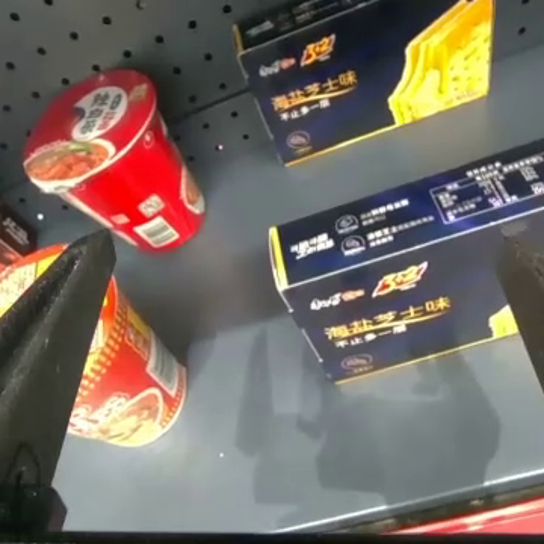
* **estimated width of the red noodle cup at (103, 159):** 8 cm.
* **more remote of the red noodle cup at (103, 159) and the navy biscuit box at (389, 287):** The red noodle cup.
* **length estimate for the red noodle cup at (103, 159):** 12 cm.
